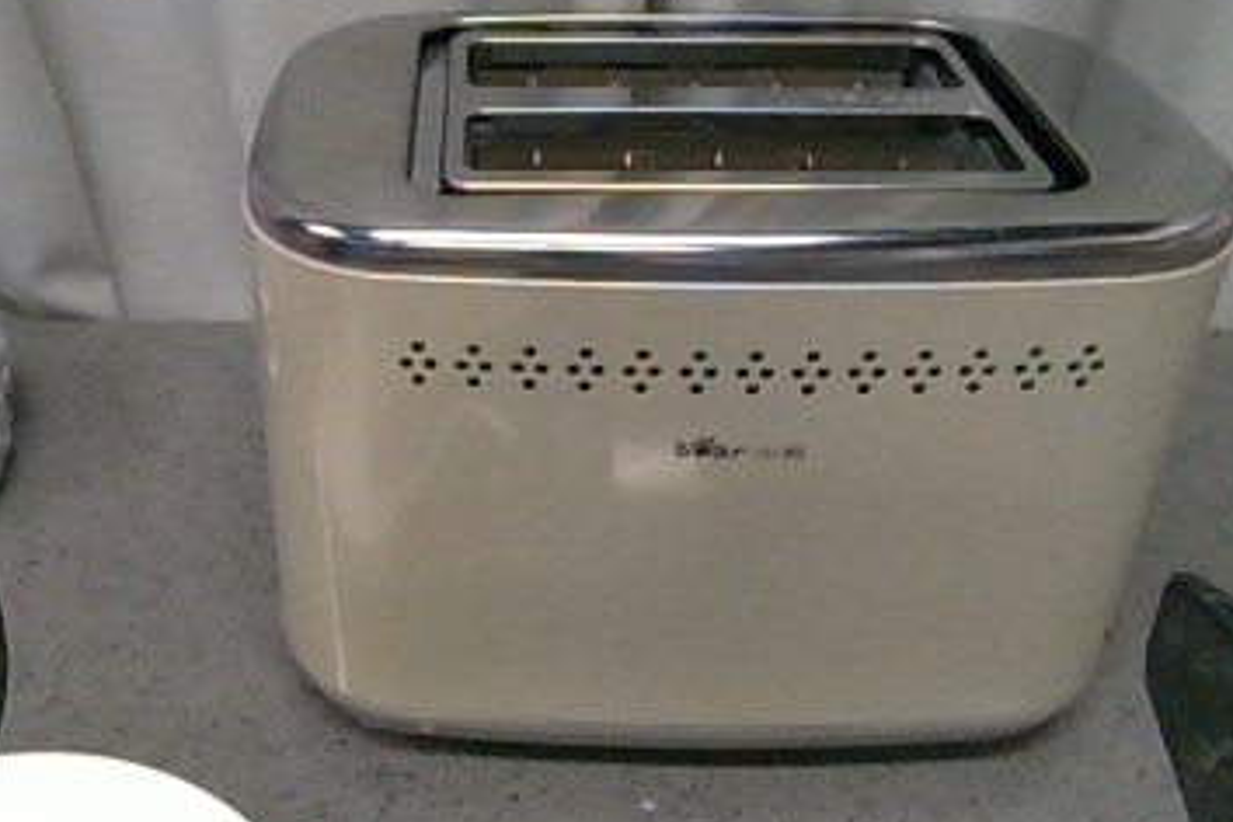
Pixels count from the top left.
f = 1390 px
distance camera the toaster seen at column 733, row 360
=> 32.7 centimetres
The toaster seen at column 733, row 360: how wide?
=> 23.0 centimetres
